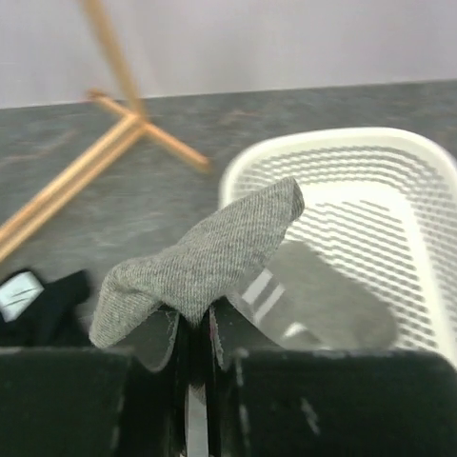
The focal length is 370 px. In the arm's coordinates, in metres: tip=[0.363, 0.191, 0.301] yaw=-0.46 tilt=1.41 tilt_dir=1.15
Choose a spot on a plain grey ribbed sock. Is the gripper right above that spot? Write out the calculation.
Plain grey ribbed sock: at (204, 255)
Where the gripper would land: (249, 384)
Offset right in the image ≈ 0.009 m (as if seen from straight overhead; perspective puts the point's pixel left of the landing spot)
Offset up in the image ≈ -0.010 m (as if seen from straight overhead; perspective puts the point's pixel above the landing spot)
Image right, in the arm's axes = (cos(yaw), sin(yaw)) = (cos(-0.46), sin(-0.46)) = (0.896, -0.444)
Image up, in the arm's axes = (-sin(yaw), cos(yaw)) = (0.444, 0.896)
Move = offset right * image right + offset up * image up = 0.009 * (0.896, -0.444) + (-0.010) * (0.444, 0.896) = (0.004, -0.013) m
Goal = tip + move = (0.363, 0.191) + (0.004, -0.013) = (0.367, 0.178) m
Length of the move = sqrt(0.004^2 + (-0.013)^2) = 0.014 m
Lined up (within 0.02 m)? 0.014 < 0.02, so yes
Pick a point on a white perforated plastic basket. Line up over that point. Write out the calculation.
White perforated plastic basket: at (432, 200)
Where the gripper would land: (249, 384)
Offset right in the image ≈ 0.213 m
Offset up in the image ≈ 0.172 m
Image right, in the arm's axes = (cos(yaw), sin(yaw)) = (cos(-0.46), sin(-0.46)) = (0.896, -0.444)
Image up, in the arm's axes = (-sin(yaw), cos(yaw)) = (0.444, 0.896)
Move = offset right * image right + offset up * image up = 0.213 * (0.896, -0.444) + 0.172 * (0.444, 0.896) = (0.267, 0.060) m
Goal = tip + move = (0.363, 0.191) + (0.267, 0.060) = (0.630, 0.251) m
Length of the move = sqrt(0.267^2 + 0.060^2) = 0.274 m
Already lined up (within 0.02 m)? 0.274 >= 0.02, so no
